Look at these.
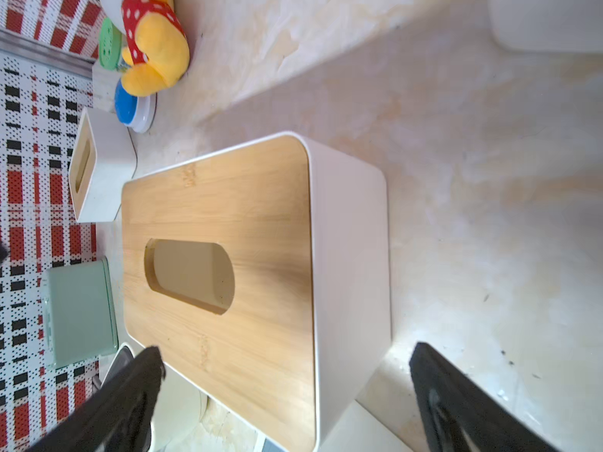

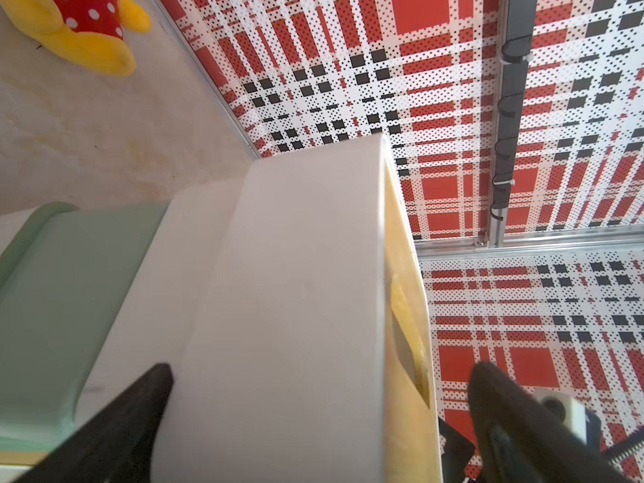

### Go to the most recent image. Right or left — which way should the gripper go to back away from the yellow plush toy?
right

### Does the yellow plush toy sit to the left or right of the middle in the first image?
left

